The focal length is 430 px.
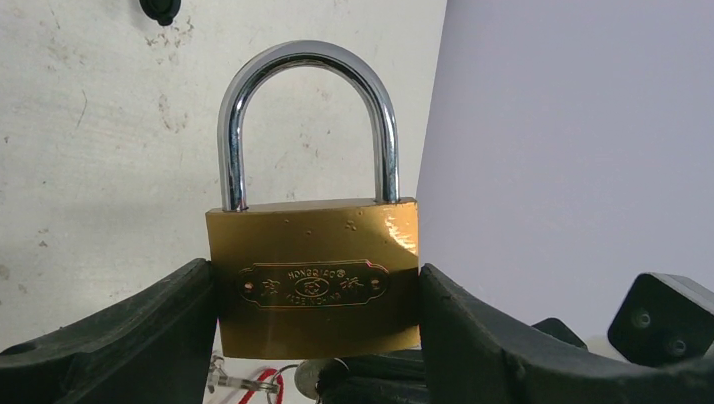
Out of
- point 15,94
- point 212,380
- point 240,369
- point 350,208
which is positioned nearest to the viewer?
point 350,208

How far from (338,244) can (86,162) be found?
0.527 feet

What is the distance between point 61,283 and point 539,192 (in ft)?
2.166

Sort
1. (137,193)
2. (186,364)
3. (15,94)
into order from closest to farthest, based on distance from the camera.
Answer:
(186,364)
(15,94)
(137,193)

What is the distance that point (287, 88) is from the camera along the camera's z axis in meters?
0.364

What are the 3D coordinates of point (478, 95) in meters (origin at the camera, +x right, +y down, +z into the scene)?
(0.204, -0.180, 0.753)

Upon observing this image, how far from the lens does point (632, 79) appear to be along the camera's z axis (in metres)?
0.669

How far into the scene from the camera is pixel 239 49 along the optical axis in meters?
0.307

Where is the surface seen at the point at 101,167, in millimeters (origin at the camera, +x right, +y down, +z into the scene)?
(-137, -19, 223)

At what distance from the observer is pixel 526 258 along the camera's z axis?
697 millimetres

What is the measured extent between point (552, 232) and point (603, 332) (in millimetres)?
161

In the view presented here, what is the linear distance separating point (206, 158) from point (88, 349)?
0.236 metres

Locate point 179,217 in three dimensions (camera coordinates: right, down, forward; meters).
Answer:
(-0.116, 0.010, 0.275)

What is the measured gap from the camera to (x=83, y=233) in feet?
0.714

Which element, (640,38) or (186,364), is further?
(640,38)

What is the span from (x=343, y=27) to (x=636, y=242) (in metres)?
0.521

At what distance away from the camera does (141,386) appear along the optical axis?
0.082 metres

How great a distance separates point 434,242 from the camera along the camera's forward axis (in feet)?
2.475

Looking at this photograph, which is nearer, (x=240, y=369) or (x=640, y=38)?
(x=240, y=369)

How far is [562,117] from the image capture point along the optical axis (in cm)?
70.0

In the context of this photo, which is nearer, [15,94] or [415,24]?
[15,94]

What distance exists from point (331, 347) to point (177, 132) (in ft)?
0.619

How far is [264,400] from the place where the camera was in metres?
0.392
